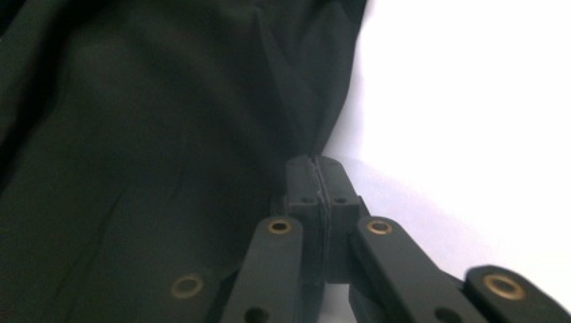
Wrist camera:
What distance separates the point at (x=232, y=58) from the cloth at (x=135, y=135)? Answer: 5.9 centimeters.
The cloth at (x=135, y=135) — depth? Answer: 13.8 centimeters.
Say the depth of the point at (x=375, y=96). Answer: 14.4 centimeters.
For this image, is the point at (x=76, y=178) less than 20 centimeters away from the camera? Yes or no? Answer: Yes.
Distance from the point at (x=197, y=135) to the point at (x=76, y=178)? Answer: 5.9 centimeters.
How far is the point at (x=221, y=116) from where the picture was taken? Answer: 13.5 centimeters.
